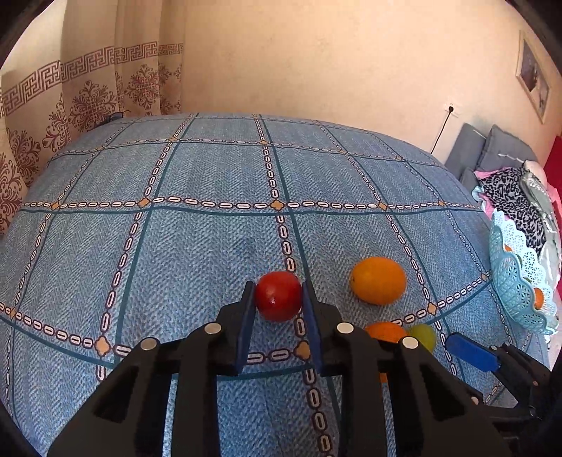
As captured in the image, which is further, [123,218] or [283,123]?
[283,123]

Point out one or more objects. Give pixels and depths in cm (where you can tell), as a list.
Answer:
- small red fruit [279, 296]: 10.9 cm
- patterned curtain [87, 94]
- blue patterned cloth [210, 175]: 21.2 cm
- oval orange fruit [378, 280]: 13.2 cm

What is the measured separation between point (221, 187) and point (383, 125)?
3.744 feet

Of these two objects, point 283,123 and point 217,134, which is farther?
point 283,123

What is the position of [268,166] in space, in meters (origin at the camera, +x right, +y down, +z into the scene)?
(-0.011, -0.075, 0.242)

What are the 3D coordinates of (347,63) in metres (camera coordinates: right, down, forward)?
(0.322, -0.785, 0.742)

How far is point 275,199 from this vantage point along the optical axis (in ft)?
0.676

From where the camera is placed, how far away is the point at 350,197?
23.1 cm

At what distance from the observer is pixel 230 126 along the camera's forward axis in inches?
12.41

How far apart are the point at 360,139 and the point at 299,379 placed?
0.416 m

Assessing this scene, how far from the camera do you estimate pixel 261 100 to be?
2.853ft

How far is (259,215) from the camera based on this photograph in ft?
0.621

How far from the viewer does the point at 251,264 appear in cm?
15.5

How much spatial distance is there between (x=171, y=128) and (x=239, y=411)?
1.172ft

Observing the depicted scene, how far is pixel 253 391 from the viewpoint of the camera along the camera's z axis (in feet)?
0.318

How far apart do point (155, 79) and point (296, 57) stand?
615mm

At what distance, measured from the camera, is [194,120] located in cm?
32.1

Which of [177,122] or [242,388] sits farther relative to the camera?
[177,122]
